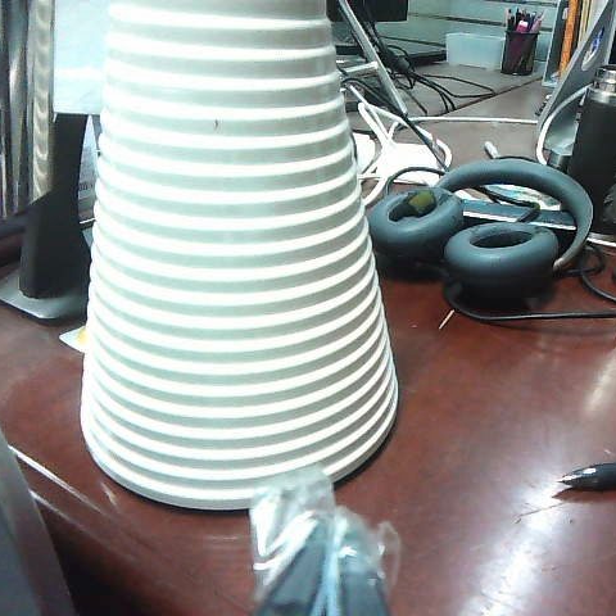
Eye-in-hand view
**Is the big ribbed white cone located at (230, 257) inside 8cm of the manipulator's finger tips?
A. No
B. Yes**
A.

